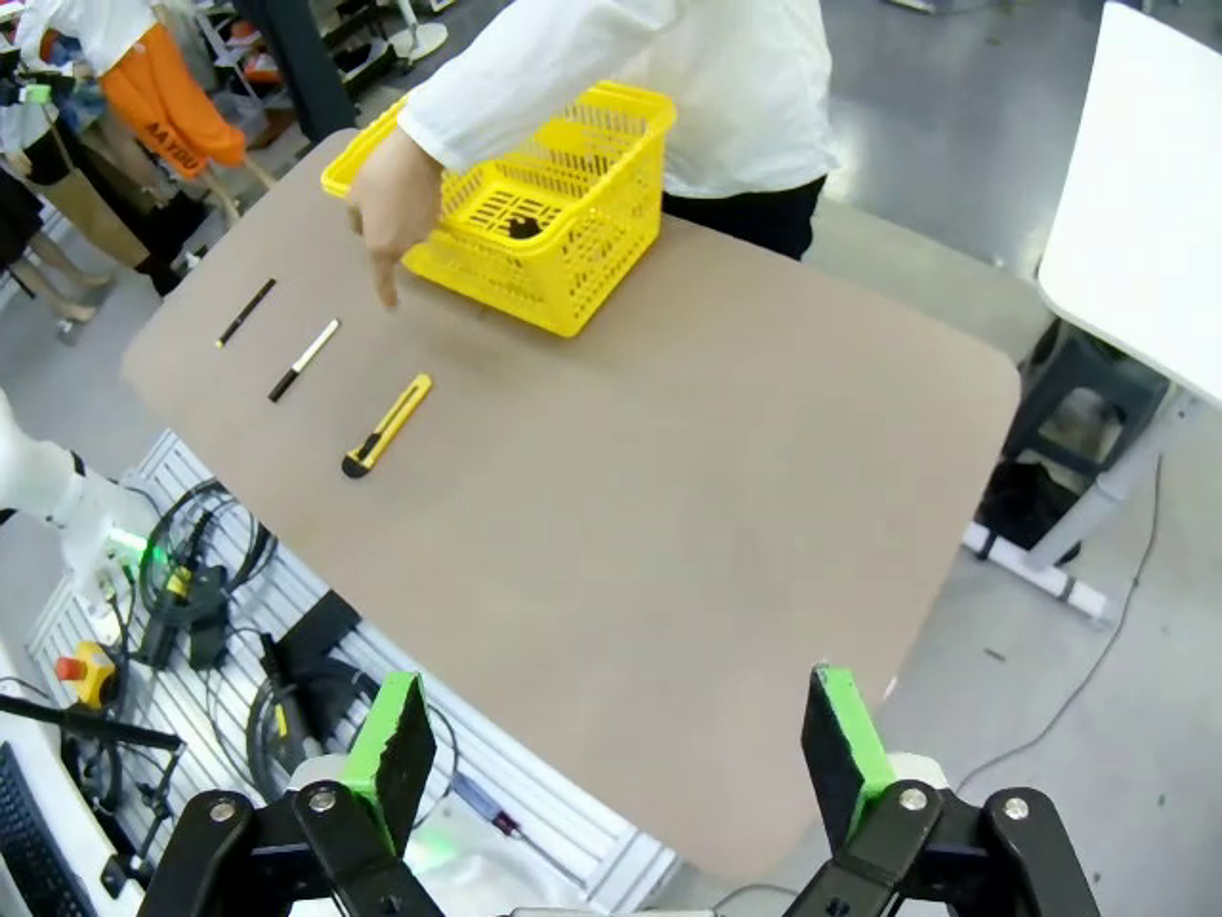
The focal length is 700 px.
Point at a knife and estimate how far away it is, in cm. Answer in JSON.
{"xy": [386, 426], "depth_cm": 74.9}
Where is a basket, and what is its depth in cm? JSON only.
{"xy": [575, 251], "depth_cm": 64.6}
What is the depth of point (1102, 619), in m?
1.337
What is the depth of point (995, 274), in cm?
181.0
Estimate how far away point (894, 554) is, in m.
0.596
